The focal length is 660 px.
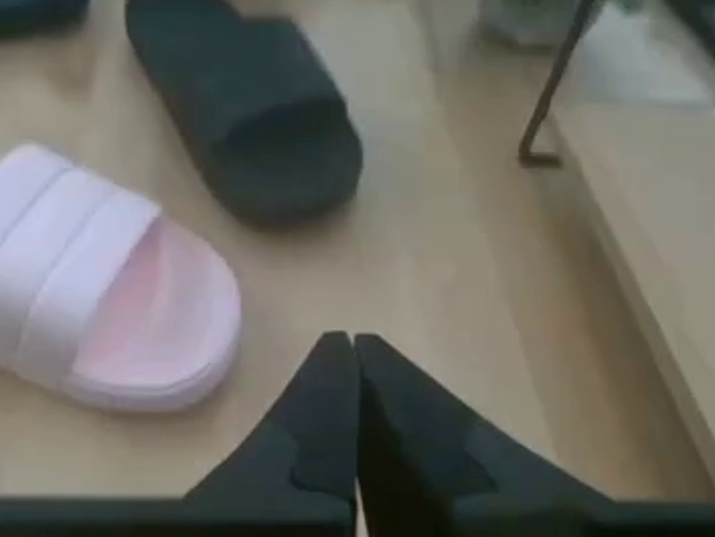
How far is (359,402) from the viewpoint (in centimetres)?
8.2

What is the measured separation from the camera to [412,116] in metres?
0.444

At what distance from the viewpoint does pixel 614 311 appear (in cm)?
36.1

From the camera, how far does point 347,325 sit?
32.6 cm

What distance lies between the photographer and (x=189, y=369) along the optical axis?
26.1cm

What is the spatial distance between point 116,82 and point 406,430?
1.338 ft

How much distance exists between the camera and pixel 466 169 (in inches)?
16.43

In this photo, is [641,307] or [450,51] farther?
[450,51]

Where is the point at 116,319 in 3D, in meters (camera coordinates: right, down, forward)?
(-0.100, 0.021, 0.267)

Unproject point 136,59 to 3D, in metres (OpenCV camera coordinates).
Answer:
(-0.151, -0.142, 0.440)

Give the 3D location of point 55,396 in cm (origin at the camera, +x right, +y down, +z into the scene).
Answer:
(-13.1, 5.5, 27.5)

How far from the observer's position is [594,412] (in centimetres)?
32.0

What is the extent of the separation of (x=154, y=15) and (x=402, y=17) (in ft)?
0.671

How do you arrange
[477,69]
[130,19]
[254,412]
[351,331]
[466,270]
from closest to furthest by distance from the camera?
[254,412] → [351,331] → [466,270] → [130,19] → [477,69]

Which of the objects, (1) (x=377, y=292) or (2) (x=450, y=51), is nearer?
(1) (x=377, y=292)

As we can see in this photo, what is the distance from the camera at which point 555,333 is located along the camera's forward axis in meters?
0.345

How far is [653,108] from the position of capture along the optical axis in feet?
1.337

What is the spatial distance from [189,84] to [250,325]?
0.465 ft

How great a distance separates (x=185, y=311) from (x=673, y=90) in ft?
1.354

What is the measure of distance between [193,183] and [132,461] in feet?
0.546

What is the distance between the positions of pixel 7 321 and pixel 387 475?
21.3cm

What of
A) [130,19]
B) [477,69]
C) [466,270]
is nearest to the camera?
[466,270]
